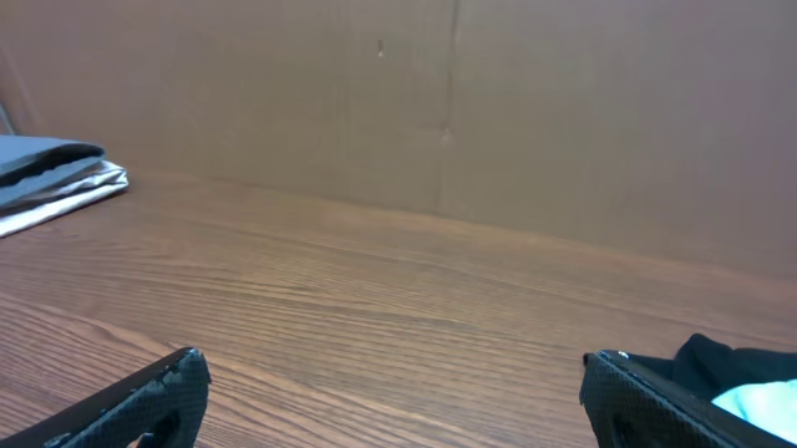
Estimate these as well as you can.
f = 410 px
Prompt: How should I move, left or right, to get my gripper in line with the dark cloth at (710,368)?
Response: right

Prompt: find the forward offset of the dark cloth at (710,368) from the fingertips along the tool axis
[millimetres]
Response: 185 mm

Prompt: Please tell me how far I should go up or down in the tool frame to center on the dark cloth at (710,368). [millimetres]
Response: 180 mm down

